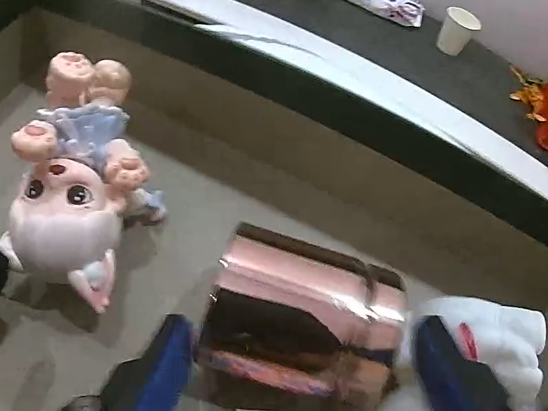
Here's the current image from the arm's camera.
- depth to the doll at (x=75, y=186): 4.7 inches.
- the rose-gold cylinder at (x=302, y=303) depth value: 4.4 inches.
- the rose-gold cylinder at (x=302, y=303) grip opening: 2.1 inches.
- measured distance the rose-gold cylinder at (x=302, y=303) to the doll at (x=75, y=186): 3.1 inches.
